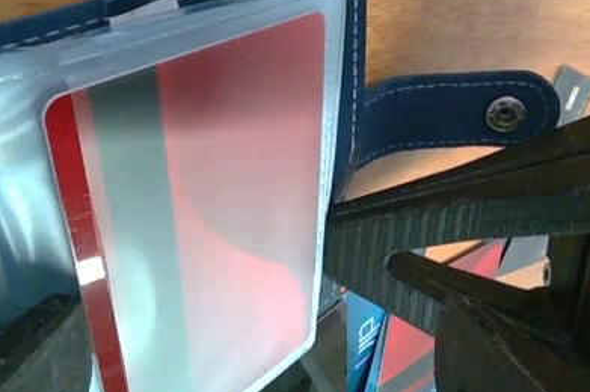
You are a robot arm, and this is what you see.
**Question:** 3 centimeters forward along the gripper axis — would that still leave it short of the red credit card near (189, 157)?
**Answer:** Nope.

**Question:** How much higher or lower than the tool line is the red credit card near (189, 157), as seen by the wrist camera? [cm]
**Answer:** 2.5 up

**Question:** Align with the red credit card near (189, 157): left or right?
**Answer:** left

